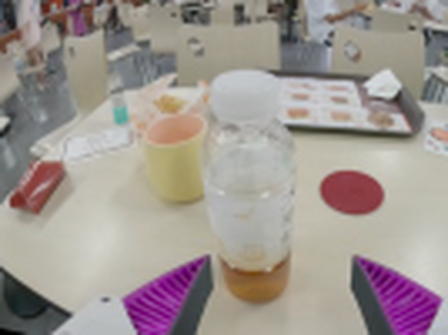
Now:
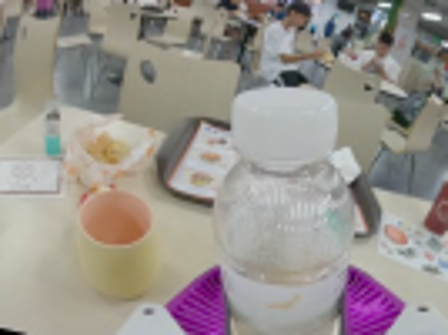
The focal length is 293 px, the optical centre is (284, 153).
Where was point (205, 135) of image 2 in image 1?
hidden
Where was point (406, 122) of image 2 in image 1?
out of view
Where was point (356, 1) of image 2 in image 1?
out of view
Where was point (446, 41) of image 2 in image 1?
out of view
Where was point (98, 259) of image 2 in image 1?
[161, 160]
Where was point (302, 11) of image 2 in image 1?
out of view
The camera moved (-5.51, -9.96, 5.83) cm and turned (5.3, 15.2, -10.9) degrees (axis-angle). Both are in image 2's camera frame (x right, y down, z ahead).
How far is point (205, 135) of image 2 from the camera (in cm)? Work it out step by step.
Same point in image 1: hidden, so can't triangulate
Depth by eye ≈ 64.1 cm
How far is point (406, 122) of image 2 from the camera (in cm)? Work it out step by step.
Same point in image 1: out of view, so can't triangulate
Depth by eye ≈ 264.4 cm
